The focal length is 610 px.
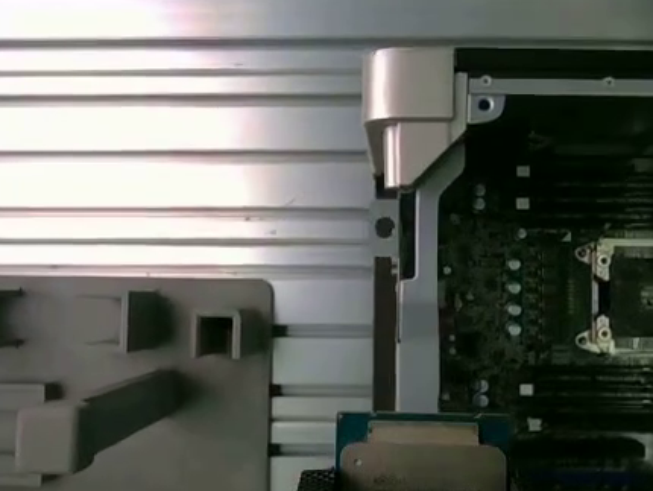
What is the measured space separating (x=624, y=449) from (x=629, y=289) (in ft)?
0.331

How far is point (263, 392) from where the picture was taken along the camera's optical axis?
406mm

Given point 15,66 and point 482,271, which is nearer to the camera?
point 482,271

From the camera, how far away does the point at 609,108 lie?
0.255 meters

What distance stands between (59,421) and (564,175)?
0.313 meters

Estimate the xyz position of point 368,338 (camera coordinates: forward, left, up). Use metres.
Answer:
(0.406, -0.029, -0.063)

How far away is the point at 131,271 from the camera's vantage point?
42.9cm

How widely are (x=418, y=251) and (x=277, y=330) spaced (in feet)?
0.610

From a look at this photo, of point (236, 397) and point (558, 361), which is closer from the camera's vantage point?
point (558, 361)

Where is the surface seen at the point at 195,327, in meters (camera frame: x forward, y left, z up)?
(0.372, 0.078, -0.050)

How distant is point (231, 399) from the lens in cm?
40.7

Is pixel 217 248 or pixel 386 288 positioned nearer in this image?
pixel 386 288

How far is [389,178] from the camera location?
251mm

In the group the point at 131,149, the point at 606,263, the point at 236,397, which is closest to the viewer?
the point at 606,263

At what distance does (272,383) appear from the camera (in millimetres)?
411

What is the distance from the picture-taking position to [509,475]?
0.146 m

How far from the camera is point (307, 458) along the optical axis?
403 millimetres

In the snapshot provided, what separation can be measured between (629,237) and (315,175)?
0.694 ft

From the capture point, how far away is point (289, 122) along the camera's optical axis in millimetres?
424

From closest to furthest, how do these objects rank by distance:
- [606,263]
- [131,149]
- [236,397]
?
[606,263], [236,397], [131,149]

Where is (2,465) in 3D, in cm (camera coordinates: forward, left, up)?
(41.1, 21.2, -14.5)

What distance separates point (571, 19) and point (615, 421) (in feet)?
0.896

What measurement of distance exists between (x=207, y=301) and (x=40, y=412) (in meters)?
0.150
